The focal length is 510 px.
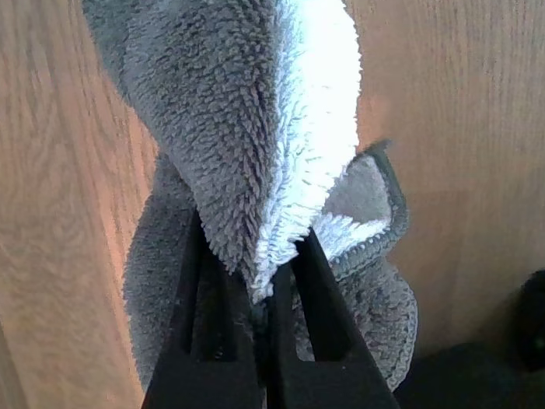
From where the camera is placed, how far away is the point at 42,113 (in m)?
0.43

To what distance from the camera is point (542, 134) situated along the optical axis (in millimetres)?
490

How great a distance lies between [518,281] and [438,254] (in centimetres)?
9.5

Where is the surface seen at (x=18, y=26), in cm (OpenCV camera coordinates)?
(-20.9, -14.7, 39.7)

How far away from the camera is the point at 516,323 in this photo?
55.9 centimetres

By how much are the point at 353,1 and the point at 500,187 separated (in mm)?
225

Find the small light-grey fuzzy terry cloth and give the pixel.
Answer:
(235, 85)

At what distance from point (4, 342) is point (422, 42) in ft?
1.69

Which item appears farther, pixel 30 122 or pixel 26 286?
pixel 26 286

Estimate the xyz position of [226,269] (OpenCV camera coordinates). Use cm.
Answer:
(-0.9, 1.3, 10.1)

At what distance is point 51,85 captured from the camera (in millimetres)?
420

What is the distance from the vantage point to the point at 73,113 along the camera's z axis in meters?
0.43

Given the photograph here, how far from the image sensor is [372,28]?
0.44 meters

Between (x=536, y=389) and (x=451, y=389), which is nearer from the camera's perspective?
(x=536, y=389)

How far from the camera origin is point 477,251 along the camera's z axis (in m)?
0.53

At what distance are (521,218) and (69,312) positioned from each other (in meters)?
0.47

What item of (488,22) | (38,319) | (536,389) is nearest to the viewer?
(536,389)

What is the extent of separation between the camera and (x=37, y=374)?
1.799 feet
